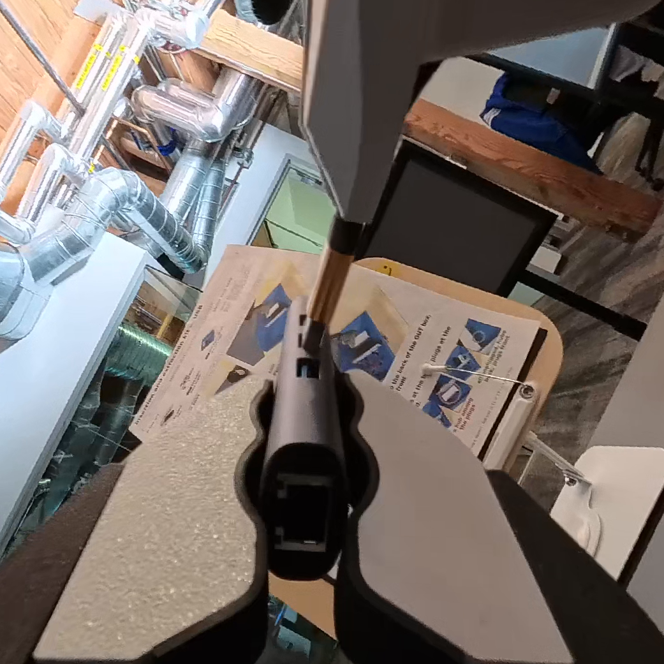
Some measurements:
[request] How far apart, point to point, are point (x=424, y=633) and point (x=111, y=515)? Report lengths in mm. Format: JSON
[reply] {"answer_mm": 51}
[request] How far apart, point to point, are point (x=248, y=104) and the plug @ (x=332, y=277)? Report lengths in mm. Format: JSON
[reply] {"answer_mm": 3722}
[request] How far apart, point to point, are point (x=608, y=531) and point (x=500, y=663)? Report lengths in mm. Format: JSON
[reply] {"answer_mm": 479}
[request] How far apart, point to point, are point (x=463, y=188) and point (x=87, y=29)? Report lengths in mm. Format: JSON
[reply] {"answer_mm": 3182}
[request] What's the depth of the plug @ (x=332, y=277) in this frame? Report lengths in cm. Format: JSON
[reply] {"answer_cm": 12.4}
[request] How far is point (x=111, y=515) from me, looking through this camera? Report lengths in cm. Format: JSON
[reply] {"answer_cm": 7.7}
